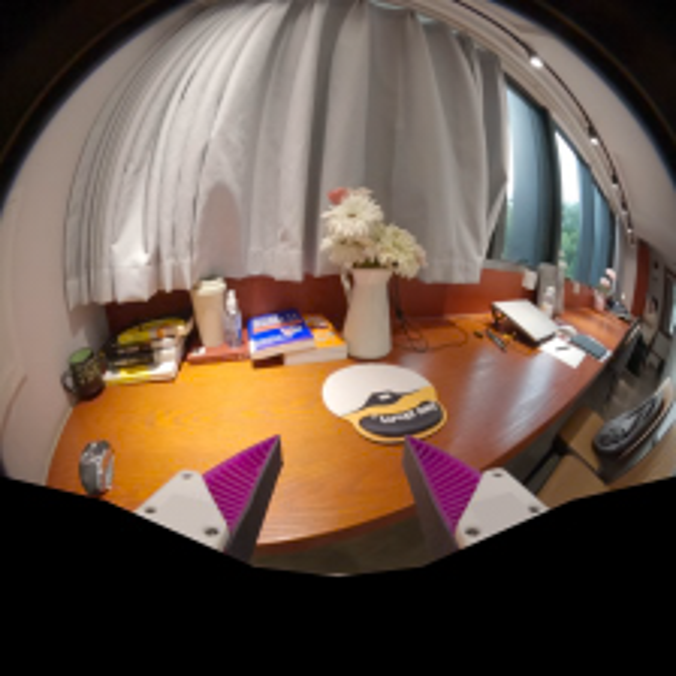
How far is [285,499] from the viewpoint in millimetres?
287

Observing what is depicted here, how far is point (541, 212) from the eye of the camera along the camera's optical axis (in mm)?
1090

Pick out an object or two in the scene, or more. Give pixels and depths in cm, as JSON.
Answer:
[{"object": "dark mouse", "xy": [387, 420], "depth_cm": 40.9}]

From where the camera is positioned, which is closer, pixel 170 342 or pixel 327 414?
pixel 327 414

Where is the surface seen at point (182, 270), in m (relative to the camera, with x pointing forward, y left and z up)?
(0.471, 0.327, 0.140)

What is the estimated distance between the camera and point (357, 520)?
264 millimetres

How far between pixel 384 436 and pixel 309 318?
45.4cm

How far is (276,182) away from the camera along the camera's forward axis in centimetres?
57.7

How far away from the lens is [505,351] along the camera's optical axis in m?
0.70

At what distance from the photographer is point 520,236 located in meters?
1.09

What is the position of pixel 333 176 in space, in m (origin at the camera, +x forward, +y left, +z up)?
(0.555, 0.012, 0.388)

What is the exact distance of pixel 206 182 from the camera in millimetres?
426

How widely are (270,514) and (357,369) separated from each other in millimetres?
377

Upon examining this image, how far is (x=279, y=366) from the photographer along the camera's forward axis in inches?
23.29

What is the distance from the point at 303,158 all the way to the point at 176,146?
0.29 m

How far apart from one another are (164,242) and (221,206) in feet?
0.49

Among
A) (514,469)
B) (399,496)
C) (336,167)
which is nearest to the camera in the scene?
(399,496)

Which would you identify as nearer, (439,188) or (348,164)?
(348,164)
